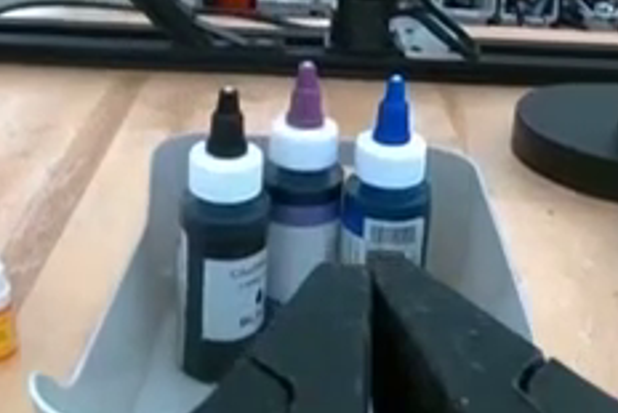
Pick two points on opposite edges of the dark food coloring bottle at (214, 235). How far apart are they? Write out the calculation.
True size: about 3.2 cm
Endpoints: (182, 235), (267, 235)
Apparent size = 267 - 182 = 85 px
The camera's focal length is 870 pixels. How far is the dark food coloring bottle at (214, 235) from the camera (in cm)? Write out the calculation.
Depth = focal length * true size / apparent size = 870 * 3.2 / 85 = 32.8 cm
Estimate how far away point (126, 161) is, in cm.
55.0
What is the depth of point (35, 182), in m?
0.517
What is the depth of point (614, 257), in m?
0.458
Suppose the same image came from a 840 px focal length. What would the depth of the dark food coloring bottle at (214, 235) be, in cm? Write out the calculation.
Depth = focal length * true size / apparent size = 840 * 3.2 / 85 = 31.6 cm
